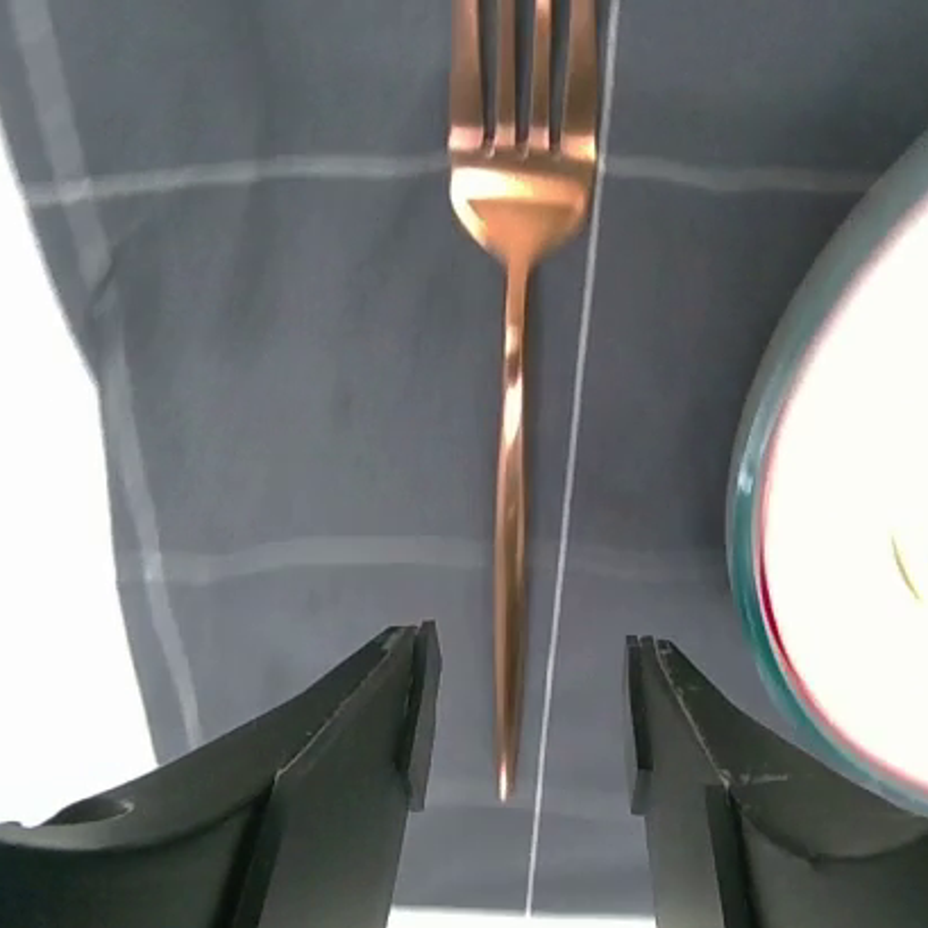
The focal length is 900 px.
Query: Compared with the jaws, is the cloth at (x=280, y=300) on the left or the right?
Result: To center on the cloth, the arm must translate left.
Query: How far are the pincers' tips from the fork? Report lengths in meters.
Result: Distance from the fingertips to the fork: 0.084 m.
Query: how far forward along the approach axis is the cloth relative to the finger tips
Report lengths in meters.
Result: For the fingertips to be even with the cloth, the arm must advance 0.067 m.
